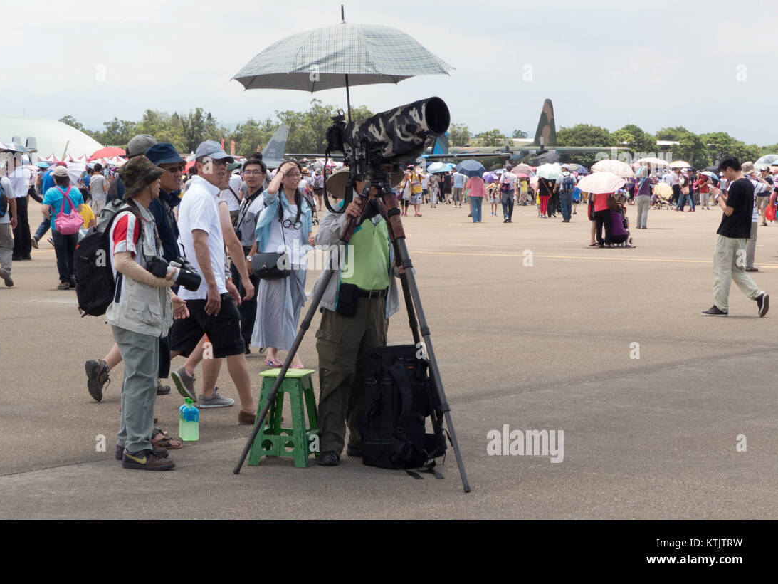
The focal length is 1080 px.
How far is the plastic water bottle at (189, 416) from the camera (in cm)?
686.7
